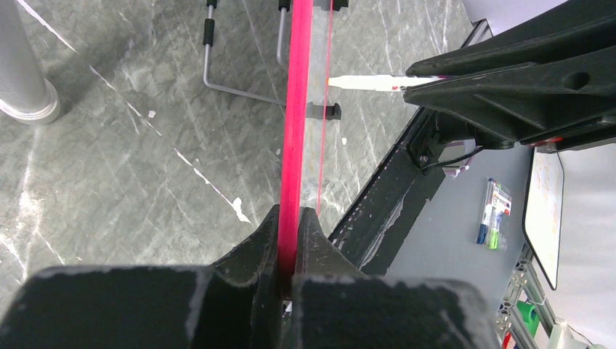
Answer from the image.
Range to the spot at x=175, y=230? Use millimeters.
313

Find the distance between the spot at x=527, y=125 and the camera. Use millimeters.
185

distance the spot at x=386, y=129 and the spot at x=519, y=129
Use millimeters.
303

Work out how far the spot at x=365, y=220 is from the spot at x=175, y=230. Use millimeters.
263

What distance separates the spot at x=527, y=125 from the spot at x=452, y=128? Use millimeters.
359

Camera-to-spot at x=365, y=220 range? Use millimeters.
461

